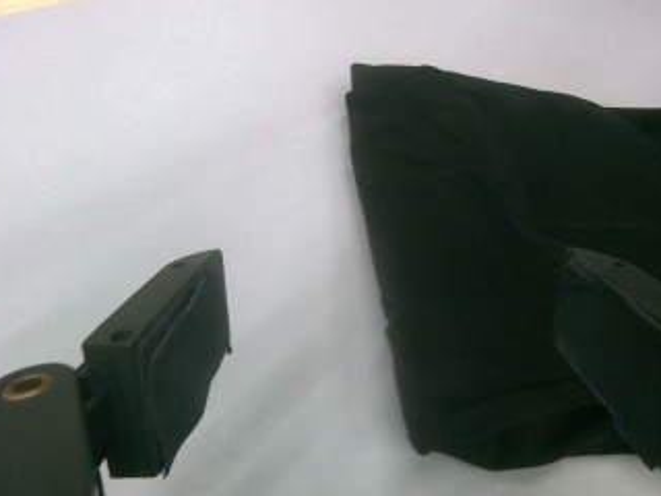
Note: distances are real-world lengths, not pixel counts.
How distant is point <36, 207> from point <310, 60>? ~15.3 centimetres
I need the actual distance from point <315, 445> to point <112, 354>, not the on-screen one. ~9.4 centimetres
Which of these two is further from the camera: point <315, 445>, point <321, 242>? point <321, 242>
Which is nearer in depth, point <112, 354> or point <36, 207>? point <112, 354>
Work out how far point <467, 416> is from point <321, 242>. ~8.5 centimetres
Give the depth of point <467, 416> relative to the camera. ~14.6 centimetres
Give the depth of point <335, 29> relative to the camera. ~26.8 centimetres
